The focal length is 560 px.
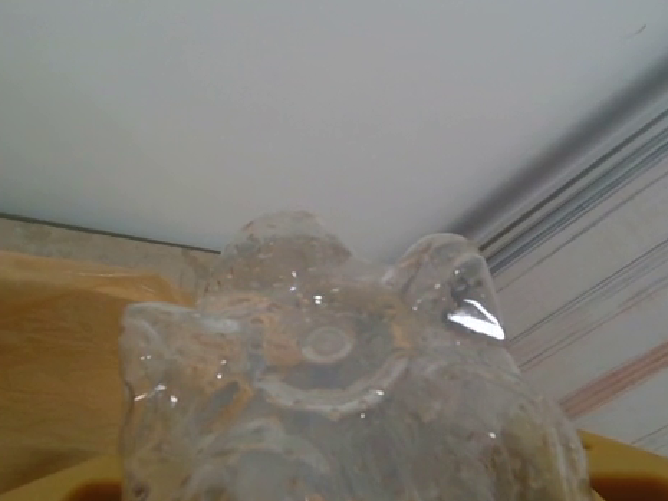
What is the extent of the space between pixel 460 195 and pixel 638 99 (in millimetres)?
279

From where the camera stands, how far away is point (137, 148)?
522 millimetres

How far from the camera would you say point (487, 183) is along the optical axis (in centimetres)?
82.5

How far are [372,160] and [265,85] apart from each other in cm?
19.6

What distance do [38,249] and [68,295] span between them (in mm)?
422

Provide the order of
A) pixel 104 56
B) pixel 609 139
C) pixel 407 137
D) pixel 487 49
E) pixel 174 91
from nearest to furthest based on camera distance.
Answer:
1. pixel 104 56
2. pixel 174 91
3. pixel 487 49
4. pixel 407 137
5. pixel 609 139

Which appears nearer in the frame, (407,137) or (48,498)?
(48,498)

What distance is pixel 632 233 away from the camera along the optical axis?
28.79 inches

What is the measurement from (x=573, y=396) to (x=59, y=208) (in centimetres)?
66.9

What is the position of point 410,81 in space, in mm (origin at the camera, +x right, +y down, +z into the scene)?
(81, -179, 583)

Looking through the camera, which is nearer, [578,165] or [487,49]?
[487,49]

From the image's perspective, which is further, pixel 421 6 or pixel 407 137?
pixel 407 137

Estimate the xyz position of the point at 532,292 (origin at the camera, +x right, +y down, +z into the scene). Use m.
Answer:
(0.291, 0.061, 0.807)

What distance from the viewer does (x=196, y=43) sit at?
1.493 feet

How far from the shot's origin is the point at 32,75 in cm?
42.6

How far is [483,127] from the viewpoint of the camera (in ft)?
2.303

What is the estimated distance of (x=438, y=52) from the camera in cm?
56.3

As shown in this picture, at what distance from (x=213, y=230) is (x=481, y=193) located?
412 millimetres

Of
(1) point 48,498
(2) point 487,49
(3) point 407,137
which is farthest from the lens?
(3) point 407,137

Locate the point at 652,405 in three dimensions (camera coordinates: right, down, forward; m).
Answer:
(0.406, 0.198, 0.689)

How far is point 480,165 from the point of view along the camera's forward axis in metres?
0.776

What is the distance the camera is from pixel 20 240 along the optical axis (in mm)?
504

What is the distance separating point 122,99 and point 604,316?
643mm
